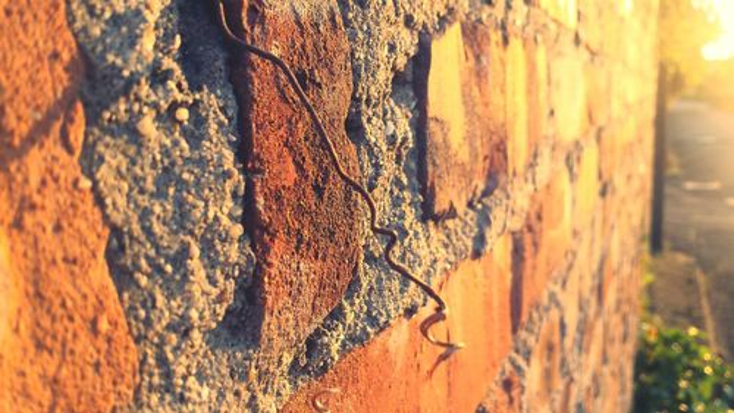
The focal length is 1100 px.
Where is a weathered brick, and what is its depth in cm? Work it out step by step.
Position in the image: (422, 357)
Edges: (284, 410), (507, 299)
Span in pixels = sqrt((507 - 284)^2 + (410 - 299)^2) = 249 px
True span: about 9.3 cm
Distance from the camera = focal length * true span / span in pixels = 1100 * 9.3 / 249 = 41.1 cm
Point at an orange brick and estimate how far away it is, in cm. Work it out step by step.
Position in the image: (461, 116)
Edges: (455, 210), (467, 22)
Span in pixels = sqrt((467 - 455)^2 + (210 - 22)^2) = 188 px
True span: about 7.0 cm
Distance from the camera = focal length * true span / span in pixels = 1100 * 7.0 / 188 = 41.0 cm
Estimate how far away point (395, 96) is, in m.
0.367
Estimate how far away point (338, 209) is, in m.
0.331
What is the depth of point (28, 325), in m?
0.258
